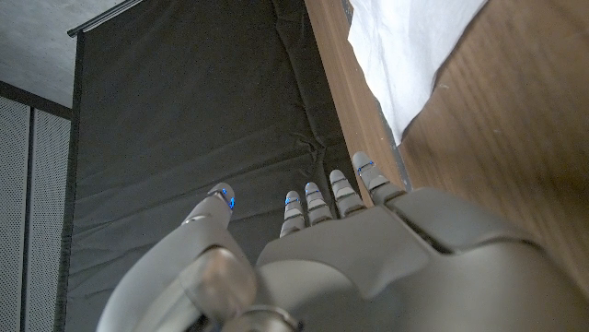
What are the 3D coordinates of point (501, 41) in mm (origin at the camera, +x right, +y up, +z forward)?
(90, 51, 87)

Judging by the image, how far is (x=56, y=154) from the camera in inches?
35.76

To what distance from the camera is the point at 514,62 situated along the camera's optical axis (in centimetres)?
8.4

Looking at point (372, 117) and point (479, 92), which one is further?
point (372, 117)

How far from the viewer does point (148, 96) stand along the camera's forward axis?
639 millimetres

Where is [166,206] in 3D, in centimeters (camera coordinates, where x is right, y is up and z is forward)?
(-32.8, -8.4, 54.3)

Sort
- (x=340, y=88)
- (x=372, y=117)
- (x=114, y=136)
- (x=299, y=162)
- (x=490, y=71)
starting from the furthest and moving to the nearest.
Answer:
1. (x=114, y=136)
2. (x=299, y=162)
3. (x=340, y=88)
4. (x=372, y=117)
5. (x=490, y=71)

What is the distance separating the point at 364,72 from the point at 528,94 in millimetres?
176

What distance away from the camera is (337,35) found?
0.332 m

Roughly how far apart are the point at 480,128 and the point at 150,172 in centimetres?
68.0

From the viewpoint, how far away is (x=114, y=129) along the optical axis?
25.09 inches

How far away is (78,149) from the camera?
0.648 meters

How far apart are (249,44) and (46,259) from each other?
801 millimetres

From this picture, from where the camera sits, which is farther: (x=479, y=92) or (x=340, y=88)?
(x=340, y=88)

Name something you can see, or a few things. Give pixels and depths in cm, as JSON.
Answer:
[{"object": "white napkin", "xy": [411, 48], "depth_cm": 14.6}]

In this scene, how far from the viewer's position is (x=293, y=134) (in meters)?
0.517

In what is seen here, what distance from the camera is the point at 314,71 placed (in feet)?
1.782

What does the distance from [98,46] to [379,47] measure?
3.255 feet
